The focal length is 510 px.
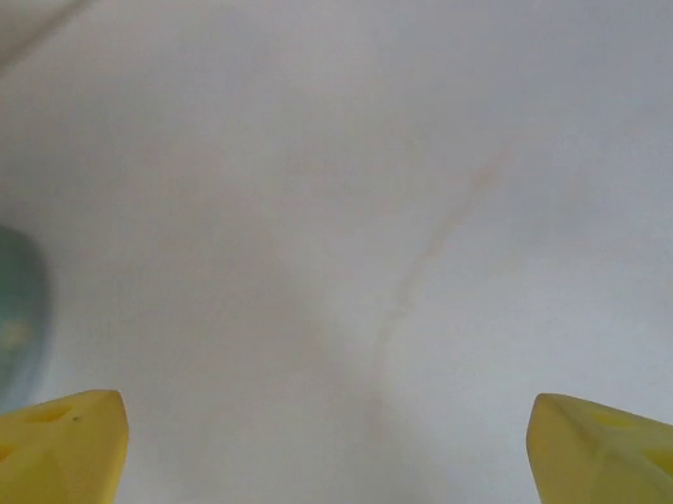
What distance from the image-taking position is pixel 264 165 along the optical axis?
1.127 feet

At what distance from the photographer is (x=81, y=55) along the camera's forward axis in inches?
18.60

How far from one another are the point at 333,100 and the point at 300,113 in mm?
25

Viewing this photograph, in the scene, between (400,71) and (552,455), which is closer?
(552,455)

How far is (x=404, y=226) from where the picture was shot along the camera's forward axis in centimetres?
29.0

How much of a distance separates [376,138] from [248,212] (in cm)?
9.7

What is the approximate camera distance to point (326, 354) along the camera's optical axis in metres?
0.287

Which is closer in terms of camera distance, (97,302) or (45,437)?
(45,437)

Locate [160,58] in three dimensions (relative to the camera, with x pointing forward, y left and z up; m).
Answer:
(0.422, 0.151, 0.166)

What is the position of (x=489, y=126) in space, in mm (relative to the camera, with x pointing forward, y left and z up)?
(286, -87, 71)

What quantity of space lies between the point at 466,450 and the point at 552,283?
3.58 inches

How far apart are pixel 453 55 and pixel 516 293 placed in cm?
15.2

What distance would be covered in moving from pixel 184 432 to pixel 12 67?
0.451m

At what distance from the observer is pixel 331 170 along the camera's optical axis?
0.320 meters

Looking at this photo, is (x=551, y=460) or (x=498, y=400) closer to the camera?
(x=551, y=460)

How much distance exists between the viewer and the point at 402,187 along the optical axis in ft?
0.976

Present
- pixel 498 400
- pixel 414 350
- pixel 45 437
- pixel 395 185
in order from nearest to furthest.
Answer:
pixel 45 437 → pixel 498 400 → pixel 414 350 → pixel 395 185

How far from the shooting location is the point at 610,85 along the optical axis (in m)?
0.266

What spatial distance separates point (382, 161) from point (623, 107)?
13.0 cm

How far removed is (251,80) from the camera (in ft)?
1.219

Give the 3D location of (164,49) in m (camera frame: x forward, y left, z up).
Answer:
(0.424, 0.148, 0.175)

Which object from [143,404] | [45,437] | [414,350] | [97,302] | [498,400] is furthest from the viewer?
[97,302]

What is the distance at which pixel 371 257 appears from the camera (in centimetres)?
29.3
